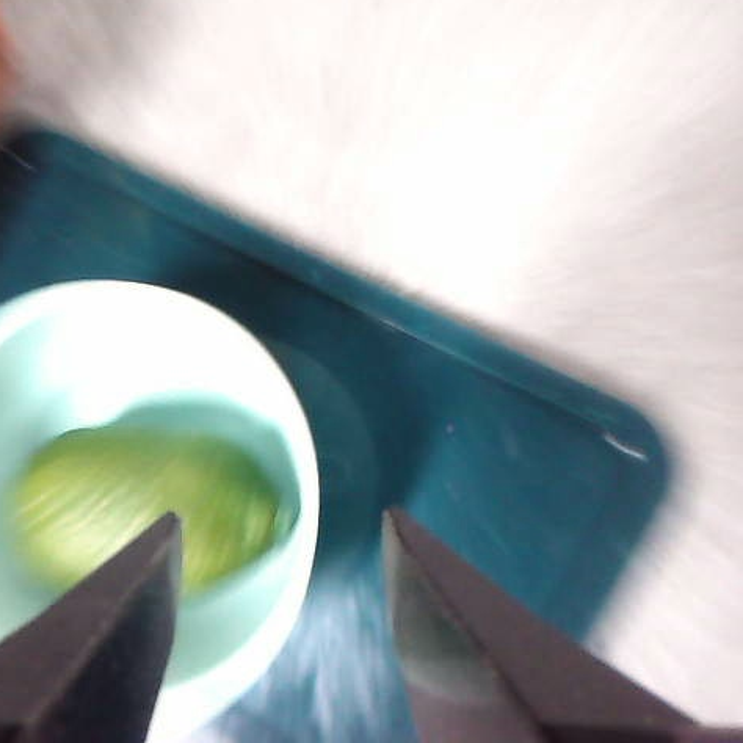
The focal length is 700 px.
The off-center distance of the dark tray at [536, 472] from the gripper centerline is 8 cm to the right.
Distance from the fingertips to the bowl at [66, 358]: 12 cm.
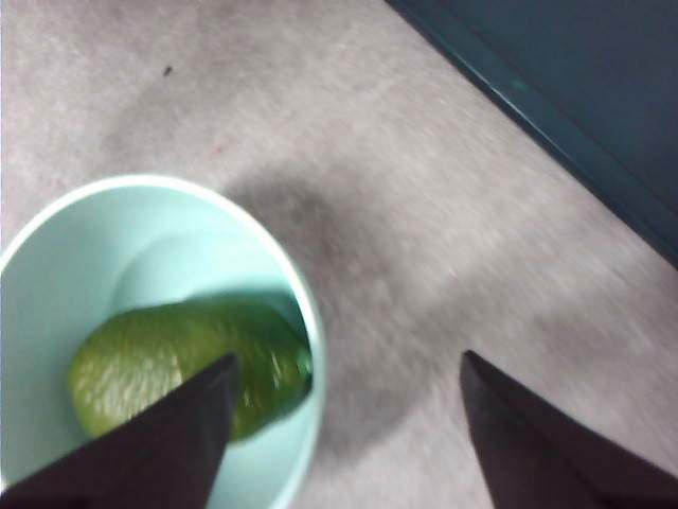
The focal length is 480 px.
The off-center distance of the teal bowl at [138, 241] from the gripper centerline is 8 cm to the left.
